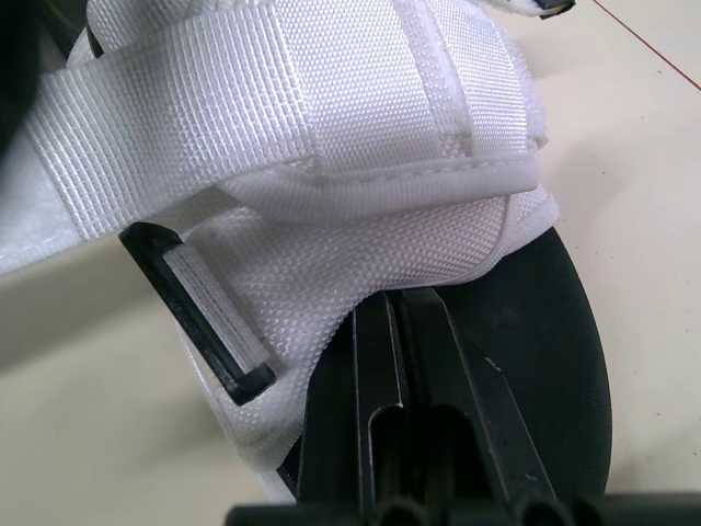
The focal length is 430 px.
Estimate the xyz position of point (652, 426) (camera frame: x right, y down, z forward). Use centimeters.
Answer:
(8.1, 4.3, 11.4)

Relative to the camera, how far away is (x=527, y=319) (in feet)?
0.337

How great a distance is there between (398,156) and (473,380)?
0.134ft

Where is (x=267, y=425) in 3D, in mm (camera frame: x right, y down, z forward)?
(-16, 30, 79)

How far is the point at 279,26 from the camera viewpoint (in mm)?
72

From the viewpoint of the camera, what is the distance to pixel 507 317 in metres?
0.103

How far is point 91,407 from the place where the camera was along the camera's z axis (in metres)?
0.118

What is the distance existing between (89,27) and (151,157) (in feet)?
0.102

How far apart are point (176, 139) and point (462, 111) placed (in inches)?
2.06

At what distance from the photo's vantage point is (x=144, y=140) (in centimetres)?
7.4

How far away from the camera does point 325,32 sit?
0.074 meters

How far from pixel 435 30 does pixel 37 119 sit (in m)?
0.075

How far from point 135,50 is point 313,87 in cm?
3.1

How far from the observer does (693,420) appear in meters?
0.114

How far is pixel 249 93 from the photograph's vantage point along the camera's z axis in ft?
0.230

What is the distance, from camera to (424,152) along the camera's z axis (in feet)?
0.259

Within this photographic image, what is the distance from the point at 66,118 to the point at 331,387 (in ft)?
0.213

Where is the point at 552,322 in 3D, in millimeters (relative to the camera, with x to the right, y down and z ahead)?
(49, 14, 102)
